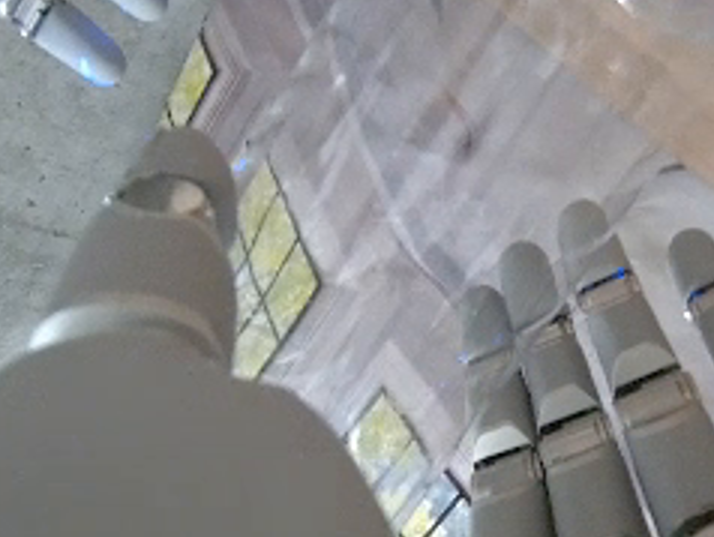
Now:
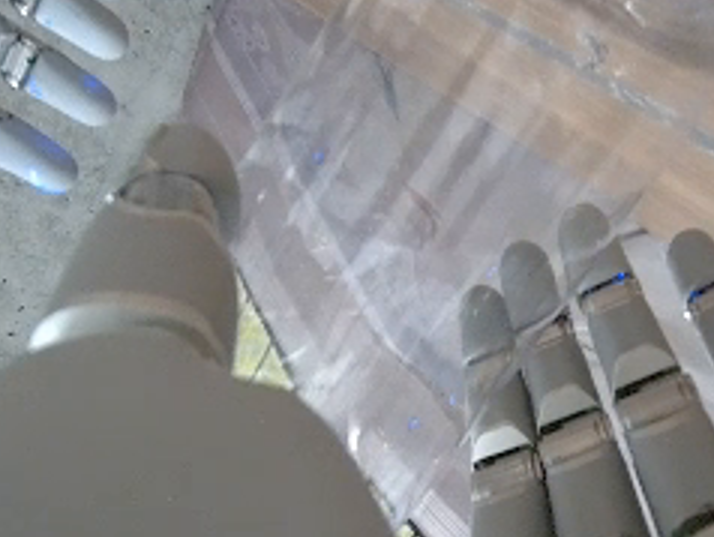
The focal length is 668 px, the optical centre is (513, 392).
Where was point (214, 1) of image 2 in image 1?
out of view
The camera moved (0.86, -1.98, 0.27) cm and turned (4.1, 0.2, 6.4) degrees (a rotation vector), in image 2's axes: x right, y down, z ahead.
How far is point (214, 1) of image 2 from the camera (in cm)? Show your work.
In image 1: out of view, so can't triangulate
Depth ≈ 70.8 cm
